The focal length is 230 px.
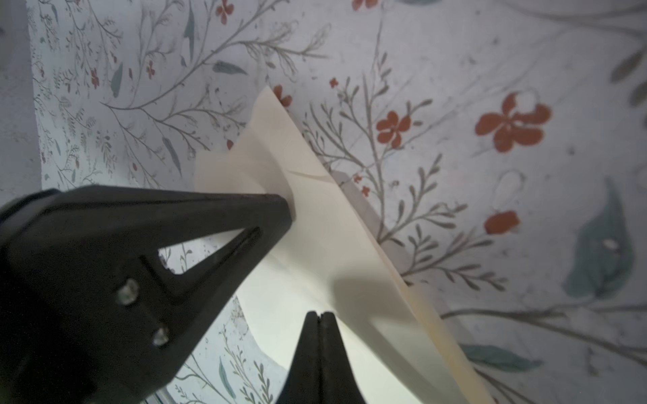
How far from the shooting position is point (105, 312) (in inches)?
2.61

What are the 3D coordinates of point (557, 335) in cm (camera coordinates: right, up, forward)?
(7.3, -4.0, 7.0)

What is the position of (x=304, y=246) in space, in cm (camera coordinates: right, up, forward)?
(-0.9, -2.3, 11.3)

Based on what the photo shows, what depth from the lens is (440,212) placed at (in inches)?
3.23

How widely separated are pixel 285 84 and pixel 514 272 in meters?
0.115

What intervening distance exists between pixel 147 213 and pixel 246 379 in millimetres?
136

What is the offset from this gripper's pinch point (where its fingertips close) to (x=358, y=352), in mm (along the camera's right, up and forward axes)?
(18, -17, 11)

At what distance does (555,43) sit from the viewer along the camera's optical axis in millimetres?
63

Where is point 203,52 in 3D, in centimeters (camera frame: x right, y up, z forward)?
(-7.2, 8.2, 13.6)

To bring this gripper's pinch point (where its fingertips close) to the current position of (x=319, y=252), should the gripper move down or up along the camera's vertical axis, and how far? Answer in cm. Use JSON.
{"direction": "up", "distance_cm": 2.5}

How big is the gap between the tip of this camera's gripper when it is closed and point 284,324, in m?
0.042

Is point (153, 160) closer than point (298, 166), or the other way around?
point (298, 166)

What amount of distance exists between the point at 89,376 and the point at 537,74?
0.508 feet

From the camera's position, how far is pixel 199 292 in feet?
0.318

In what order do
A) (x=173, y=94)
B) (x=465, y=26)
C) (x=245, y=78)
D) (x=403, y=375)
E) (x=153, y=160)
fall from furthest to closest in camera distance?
(x=153, y=160) → (x=173, y=94) → (x=245, y=78) → (x=403, y=375) → (x=465, y=26)

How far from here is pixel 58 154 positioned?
30.9cm

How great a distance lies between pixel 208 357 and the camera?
0.572 feet

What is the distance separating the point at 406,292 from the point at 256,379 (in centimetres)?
12.1

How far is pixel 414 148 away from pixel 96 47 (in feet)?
0.977

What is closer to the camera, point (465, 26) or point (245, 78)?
point (465, 26)

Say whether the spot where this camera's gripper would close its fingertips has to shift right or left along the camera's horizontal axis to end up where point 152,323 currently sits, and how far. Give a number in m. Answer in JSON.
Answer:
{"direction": "left", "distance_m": 0.057}

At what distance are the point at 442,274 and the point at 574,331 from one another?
3.7 centimetres

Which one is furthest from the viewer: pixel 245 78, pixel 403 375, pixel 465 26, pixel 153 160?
pixel 153 160

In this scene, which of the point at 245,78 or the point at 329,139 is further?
the point at 245,78

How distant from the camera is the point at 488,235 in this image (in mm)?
75

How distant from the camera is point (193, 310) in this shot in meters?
0.092

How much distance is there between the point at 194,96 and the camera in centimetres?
14.5
